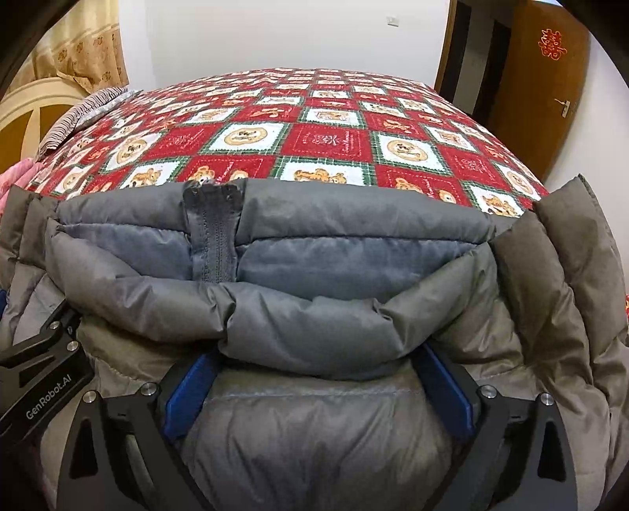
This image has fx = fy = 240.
For this image, is pixel (247, 446) less than 10 cm away from the camera?
A) No
B) Yes
B)
Where along the depth axis is pixel (269, 465), counting from the camera?
A) 3 cm
B) 6 cm
B)
Pixel (142, 371) and pixel (475, 174): which of them is farther from the lens?
A) pixel (142, 371)
B) pixel (475, 174)
B)
Find the depth of pixel (210, 102).
A) 37 cm
B) 18 cm
A)
Tell me how far into the scene pixel (201, 162) sits, measured from the camera.
A) 14 cm
B) 20 cm
C) 10 cm
D) 7 cm
B)
Judge whether pixel (248, 143) lies more than 40 cm away from the camera.
A) No
B) Yes
A)
